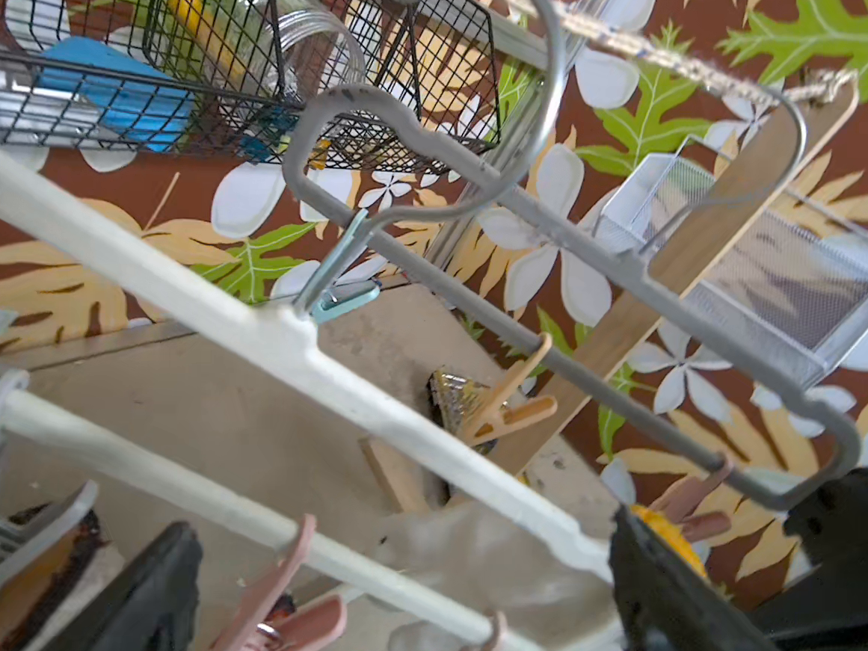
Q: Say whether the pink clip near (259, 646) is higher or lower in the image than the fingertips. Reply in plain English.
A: The pink clip near (259, 646) is lower in the image.
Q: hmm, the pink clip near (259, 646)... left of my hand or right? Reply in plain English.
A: I'm going with left.
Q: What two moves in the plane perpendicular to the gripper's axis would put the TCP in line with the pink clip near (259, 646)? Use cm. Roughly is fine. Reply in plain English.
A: You'd move 5 cm to the left and 11 cm down.
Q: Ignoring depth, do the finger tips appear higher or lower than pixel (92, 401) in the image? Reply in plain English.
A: The finger tips are lower in the image.
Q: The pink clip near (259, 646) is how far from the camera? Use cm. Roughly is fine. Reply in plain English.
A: Around 18 cm.
